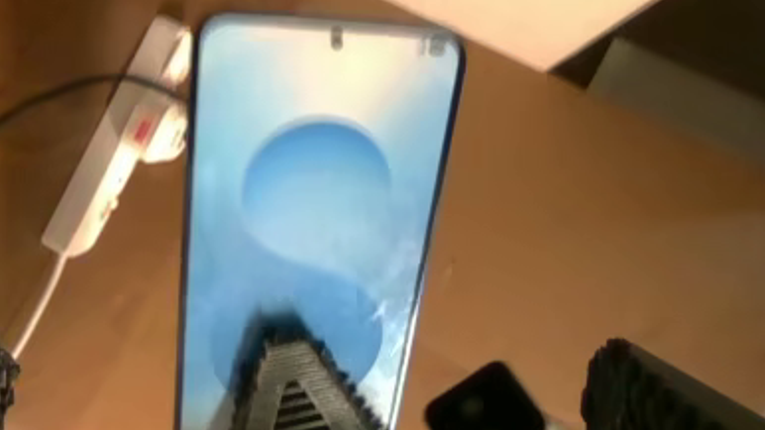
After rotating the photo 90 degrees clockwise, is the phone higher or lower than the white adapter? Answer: lower
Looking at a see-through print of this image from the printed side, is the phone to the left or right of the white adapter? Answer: right
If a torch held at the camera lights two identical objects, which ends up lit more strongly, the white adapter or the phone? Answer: the phone
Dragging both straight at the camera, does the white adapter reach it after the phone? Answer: yes
